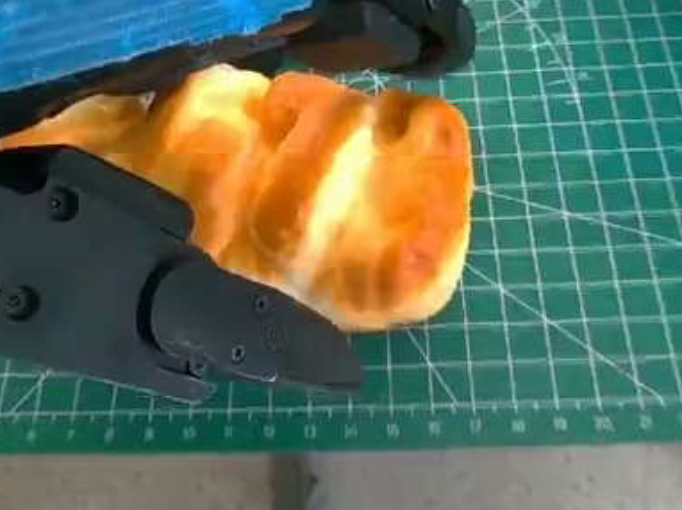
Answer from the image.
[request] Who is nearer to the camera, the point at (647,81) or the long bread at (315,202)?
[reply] Pretty sure it's the long bread at (315,202).
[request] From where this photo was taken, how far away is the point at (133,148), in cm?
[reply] Estimated at 13.7 centimetres.
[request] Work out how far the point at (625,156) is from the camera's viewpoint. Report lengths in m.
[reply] It's about 0.191 metres away.
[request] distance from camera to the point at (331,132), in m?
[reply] I'd say 0.137 metres.
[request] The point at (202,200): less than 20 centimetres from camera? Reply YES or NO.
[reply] YES
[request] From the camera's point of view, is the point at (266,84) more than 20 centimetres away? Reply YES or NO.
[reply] NO
